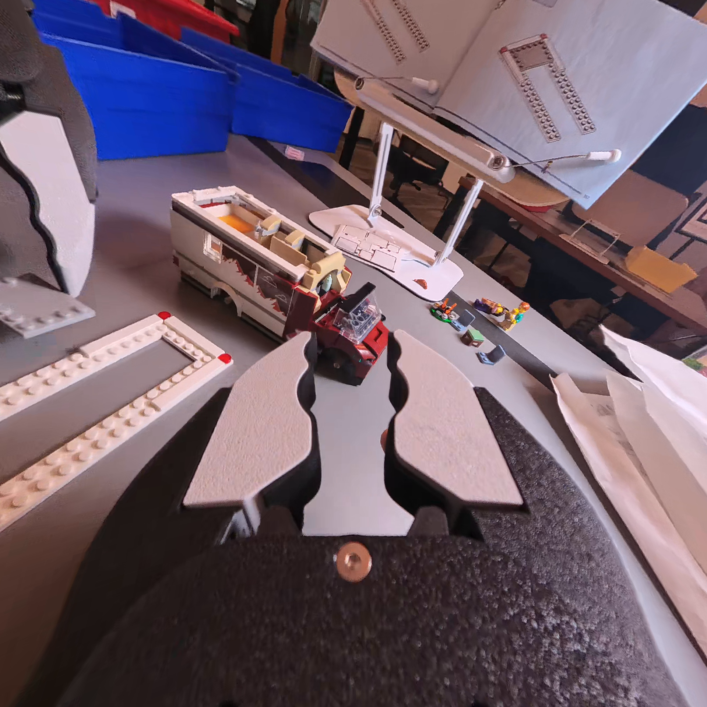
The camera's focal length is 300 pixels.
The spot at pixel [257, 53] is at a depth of 2775 millimeters.
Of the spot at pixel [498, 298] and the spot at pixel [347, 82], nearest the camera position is the spot at pixel [347, 82].
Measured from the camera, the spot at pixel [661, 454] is 265 millimeters away.
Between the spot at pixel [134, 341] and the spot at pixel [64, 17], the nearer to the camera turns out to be the spot at pixel [134, 341].
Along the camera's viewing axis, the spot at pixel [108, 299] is 214 millimeters out.
